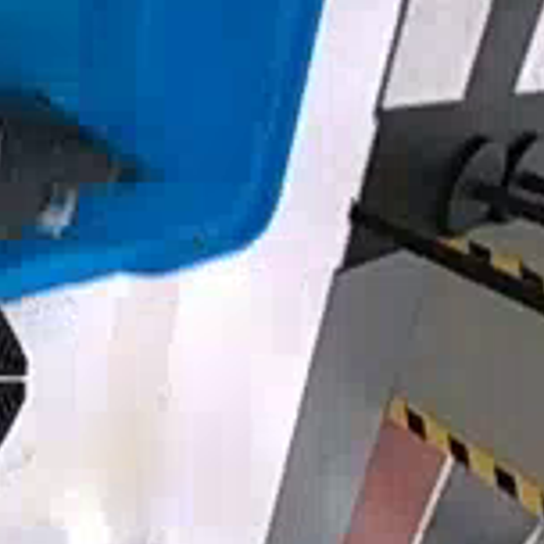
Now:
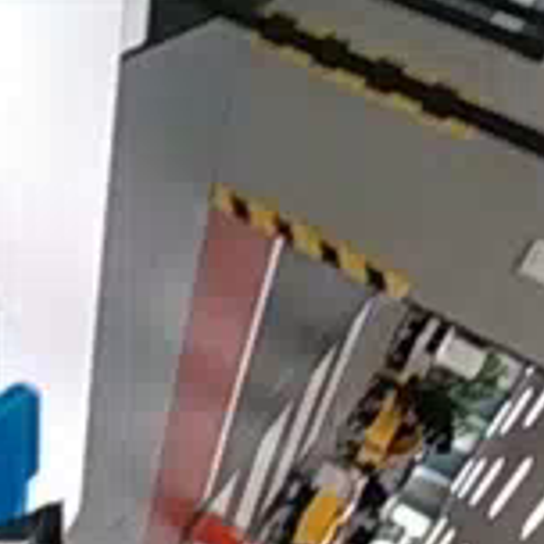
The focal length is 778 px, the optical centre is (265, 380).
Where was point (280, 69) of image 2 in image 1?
[471, 299]
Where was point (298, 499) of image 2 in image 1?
out of view
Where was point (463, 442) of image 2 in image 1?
out of view
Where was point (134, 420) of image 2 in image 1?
out of view
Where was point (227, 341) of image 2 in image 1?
out of view
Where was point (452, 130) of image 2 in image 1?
out of view
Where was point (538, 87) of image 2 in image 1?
out of view
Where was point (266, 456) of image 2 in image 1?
out of view
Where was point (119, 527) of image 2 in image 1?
out of view
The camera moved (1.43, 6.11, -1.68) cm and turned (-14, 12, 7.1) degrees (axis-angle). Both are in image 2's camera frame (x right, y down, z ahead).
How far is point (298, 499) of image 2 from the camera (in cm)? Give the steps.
Match in image 1: out of view, so can't triangulate
Depth by eye ≈ 860.9 cm
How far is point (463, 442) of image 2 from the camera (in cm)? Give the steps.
Match in image 1: out of view, so can't triangulate
Depth by eye ≈ 990.6 cm
